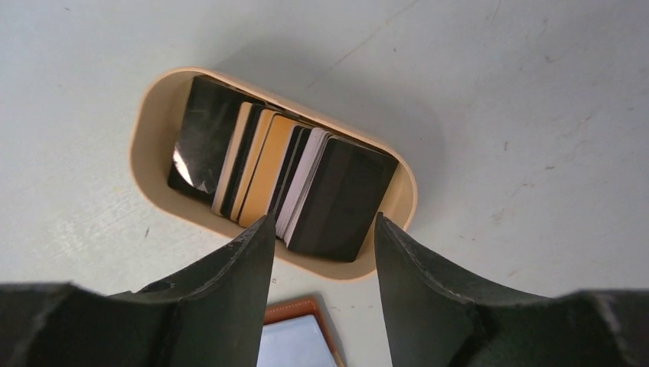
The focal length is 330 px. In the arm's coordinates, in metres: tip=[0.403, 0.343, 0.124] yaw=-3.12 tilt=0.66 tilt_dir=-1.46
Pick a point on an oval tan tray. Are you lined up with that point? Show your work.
Oval tan tray: pixel (165, 97)
Where the gripper would land if lowered straight down: (332, 182)
Error right in the picture ≈ -0.112 m
Error up in the picture ≈ 0.055 m
Picture right, in the arm's axes = (cos(yaw), sin(yaw)) = (cos(-3.12), sin(-3.12)) = (-1.000, -0.022)
Picture up, in the arm's axes = (-sin(yaw), cos(yaw)) = (0.022, -1.000)
Move = error right · picture right + error up · picture up = -0.112 · (-1.000, -0.022) + 0.055 · (0.022, -1.000) = (0.113, -0.053) m
Goal = tip + move = (0.403, 0.343) + (0.113, -0.053) = (0.516, 0.290) m
Distance to move = √(0.113² + (-0.053)²) = 0.125 m
Lined up (within 0.02 m)? 0.125 ≥ 0.02, so no
